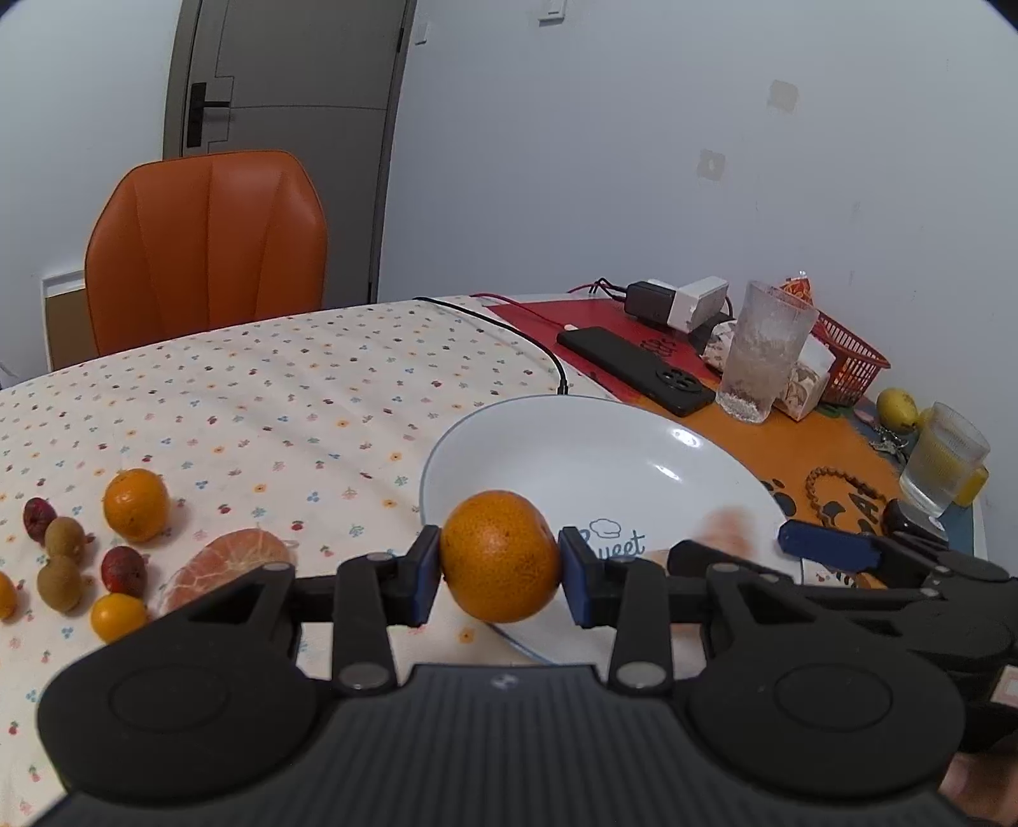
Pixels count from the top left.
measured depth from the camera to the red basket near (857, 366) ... 48.0 cm
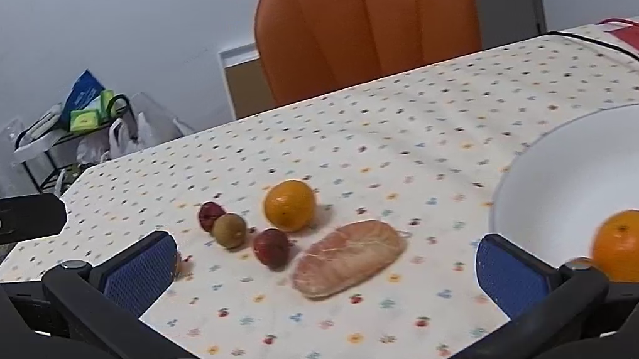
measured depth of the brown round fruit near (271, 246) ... 30.9 cm
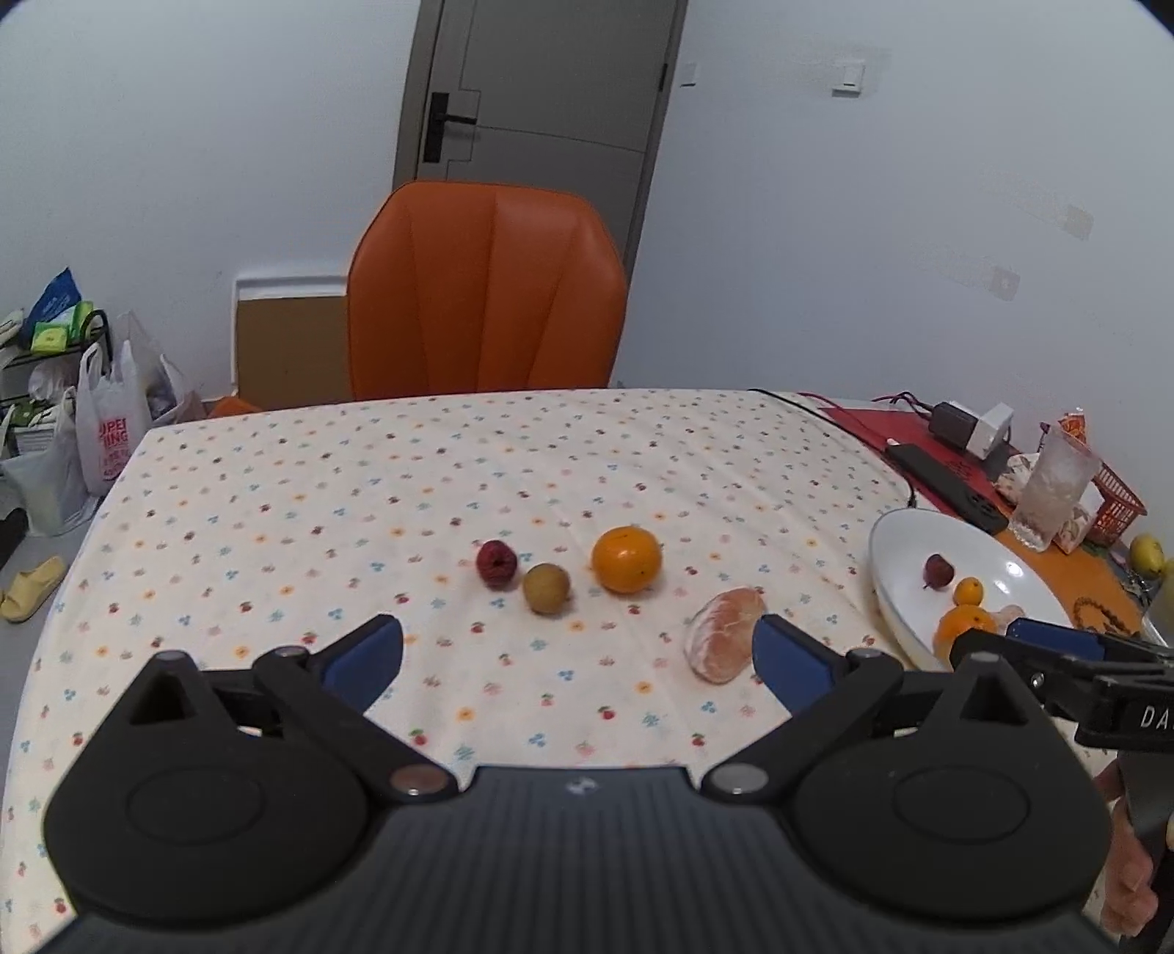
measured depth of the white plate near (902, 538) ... 36.9 cm
